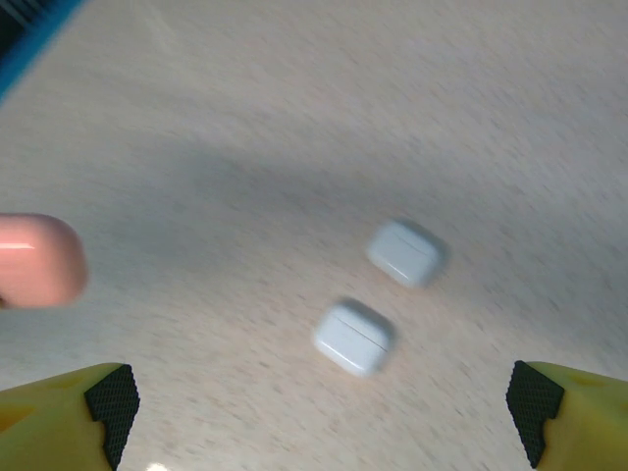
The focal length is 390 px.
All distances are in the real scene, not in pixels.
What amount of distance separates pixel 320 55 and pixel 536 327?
0.374 m

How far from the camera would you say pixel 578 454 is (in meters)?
0.069

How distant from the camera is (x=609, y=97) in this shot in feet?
1.180

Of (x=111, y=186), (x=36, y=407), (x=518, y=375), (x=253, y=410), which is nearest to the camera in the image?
(x=36, y=407)

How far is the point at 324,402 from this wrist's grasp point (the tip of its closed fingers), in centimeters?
23.5

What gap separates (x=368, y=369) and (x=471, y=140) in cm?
23.9

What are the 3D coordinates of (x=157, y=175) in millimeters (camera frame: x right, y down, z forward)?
(-183, -74, 443)

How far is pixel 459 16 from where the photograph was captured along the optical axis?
0.440m

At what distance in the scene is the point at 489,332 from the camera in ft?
0.992

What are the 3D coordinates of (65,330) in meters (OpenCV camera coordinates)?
(-0.254, 0.092, 0.387)

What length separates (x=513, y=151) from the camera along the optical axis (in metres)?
0.359

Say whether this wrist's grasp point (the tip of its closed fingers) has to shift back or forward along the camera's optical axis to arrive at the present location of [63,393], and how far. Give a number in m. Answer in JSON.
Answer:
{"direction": "back", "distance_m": 0.020}

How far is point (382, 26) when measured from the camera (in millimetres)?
460

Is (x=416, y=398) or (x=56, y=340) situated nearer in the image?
(x=416, y=398)

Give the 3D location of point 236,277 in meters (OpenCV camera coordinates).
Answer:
(-0.075, 0.036, 0.369)

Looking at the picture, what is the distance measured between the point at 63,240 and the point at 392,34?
1.423ft

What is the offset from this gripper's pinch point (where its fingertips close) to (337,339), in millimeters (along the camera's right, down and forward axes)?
(16, 45, 213)

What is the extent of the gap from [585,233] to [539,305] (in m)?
0.076

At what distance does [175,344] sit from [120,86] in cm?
37.6

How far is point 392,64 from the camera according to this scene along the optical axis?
0.433 m

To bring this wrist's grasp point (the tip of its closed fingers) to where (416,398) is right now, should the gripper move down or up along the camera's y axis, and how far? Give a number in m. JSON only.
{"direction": "down", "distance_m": 0.088}

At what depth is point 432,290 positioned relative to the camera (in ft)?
1.065

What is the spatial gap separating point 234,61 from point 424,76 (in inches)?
9.51

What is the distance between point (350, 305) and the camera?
0.334 metres

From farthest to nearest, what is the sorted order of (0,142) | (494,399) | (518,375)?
(0,142)
(494,399)
(518,375)

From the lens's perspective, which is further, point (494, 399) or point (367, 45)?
point (367, 45)

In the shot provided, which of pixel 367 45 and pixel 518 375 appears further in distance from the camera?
pixel 367 45
